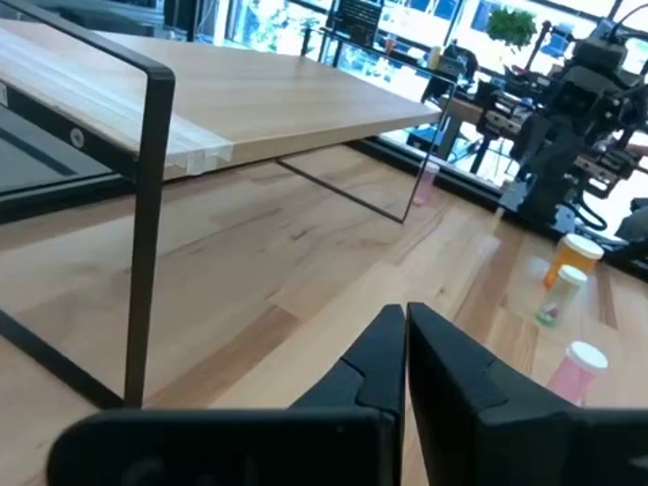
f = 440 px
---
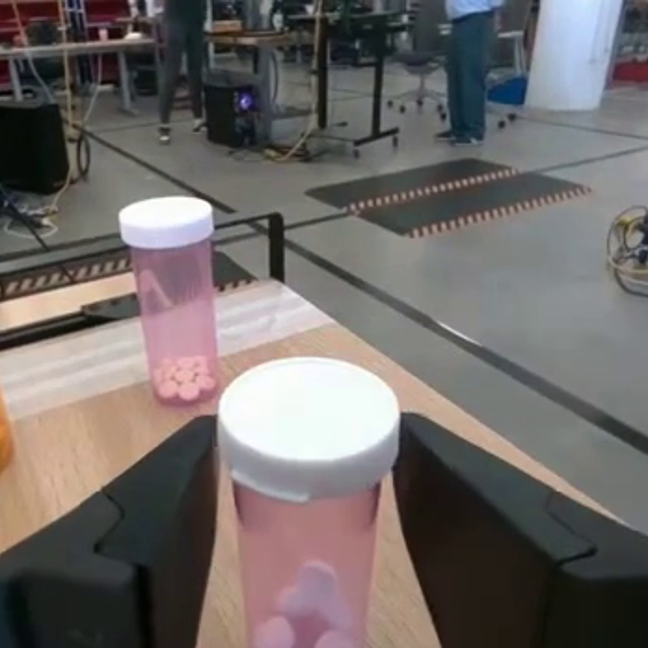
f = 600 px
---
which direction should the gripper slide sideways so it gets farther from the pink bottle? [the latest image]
Right.
